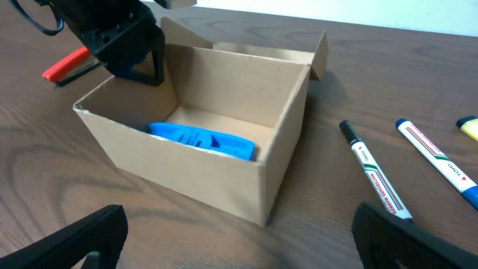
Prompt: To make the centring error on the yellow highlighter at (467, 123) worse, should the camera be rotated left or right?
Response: Left

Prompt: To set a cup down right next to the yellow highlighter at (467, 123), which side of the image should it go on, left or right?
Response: Right

